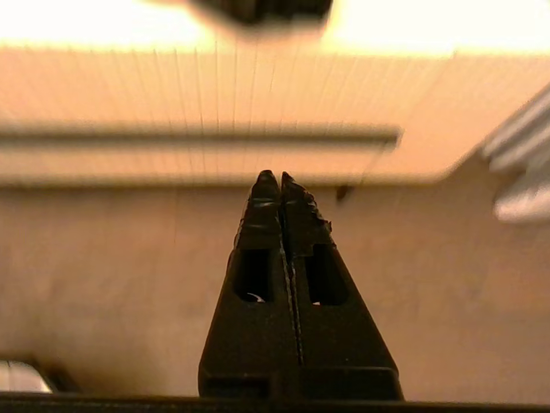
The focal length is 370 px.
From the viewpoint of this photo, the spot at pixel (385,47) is 38.8 cm away.
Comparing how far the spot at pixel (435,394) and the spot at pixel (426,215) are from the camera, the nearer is the spot at pixel (435,394).
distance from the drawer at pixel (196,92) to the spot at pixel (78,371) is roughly 51.1 cm
